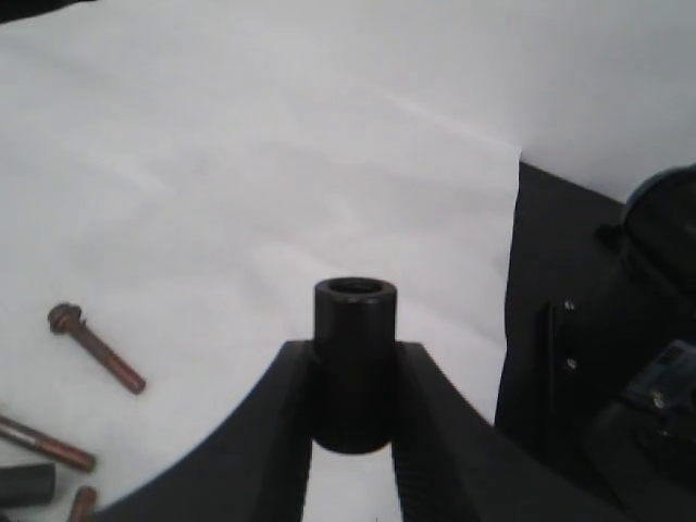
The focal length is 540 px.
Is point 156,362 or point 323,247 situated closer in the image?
point 156,362

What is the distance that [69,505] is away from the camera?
0.818 feet

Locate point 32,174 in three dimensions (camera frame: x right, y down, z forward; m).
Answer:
(-0.235, -0.047, 0.403)

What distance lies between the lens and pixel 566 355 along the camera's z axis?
1.341 ft

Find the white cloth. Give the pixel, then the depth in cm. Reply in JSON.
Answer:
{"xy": [273, 163], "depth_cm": 48.4}

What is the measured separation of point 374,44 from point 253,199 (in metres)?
0.304

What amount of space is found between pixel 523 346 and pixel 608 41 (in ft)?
1.216

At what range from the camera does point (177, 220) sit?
1.353ft

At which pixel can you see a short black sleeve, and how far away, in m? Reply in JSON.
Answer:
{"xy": [353, 310], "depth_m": 0.104}

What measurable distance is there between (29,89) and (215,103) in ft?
0.500

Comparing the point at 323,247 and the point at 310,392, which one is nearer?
the point at 310,392

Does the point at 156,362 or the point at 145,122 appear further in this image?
the point at 145,122

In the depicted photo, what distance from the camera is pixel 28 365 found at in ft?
0.982

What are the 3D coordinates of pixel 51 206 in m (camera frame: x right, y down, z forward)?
(-0.213, -0.023, 0.389)

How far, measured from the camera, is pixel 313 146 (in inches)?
20.41

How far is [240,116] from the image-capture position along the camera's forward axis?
1.683ft

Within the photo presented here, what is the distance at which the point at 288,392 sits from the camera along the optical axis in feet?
0.300

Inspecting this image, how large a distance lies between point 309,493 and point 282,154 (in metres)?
0.299

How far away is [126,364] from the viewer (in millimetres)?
300
